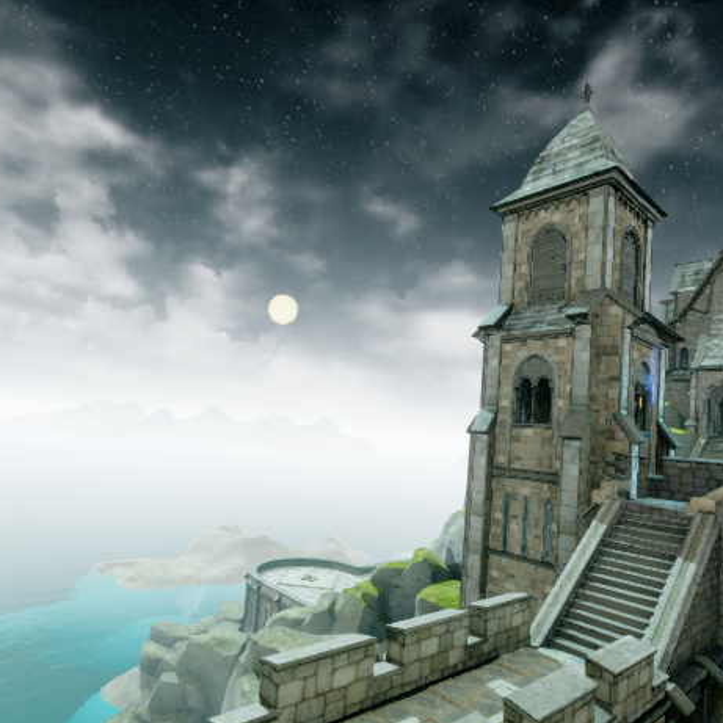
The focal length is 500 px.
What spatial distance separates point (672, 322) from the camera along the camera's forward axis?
47214 mm

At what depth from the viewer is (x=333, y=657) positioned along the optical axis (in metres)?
9.19

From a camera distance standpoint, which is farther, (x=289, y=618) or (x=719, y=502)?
(x=289, y=618)

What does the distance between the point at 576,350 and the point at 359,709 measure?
15.8 m

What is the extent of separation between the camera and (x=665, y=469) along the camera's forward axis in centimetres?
1998

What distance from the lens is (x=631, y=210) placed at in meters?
22.9

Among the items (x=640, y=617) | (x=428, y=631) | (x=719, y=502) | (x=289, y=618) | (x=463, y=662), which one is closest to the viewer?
(x=428, y=631)

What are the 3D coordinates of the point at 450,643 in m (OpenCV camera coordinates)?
(2.13, 6.76, 11.50)

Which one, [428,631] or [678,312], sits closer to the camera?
[428,631]

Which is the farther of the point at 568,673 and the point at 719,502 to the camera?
the point at 719,502

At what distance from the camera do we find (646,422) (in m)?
21.8

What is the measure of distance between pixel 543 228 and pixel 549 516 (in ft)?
42.0

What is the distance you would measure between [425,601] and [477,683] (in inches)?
591

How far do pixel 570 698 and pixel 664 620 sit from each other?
665cm

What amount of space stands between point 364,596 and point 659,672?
798 inches

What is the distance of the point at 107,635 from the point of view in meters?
61.2

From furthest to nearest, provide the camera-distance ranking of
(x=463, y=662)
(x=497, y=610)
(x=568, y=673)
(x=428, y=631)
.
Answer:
(x=497, y=610) > (x=463, y=662) > (x=428, y=631) > (x=568, y=673)

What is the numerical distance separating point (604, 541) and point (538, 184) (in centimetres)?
1637

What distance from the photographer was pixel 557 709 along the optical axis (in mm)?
7942

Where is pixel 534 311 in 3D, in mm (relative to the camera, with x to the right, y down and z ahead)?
(7737, -2149, 22959)

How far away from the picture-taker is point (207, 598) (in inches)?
3015

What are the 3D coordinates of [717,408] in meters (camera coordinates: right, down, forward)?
(30.86, 4.27, 43.98)

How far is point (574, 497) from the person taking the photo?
62.4 ft
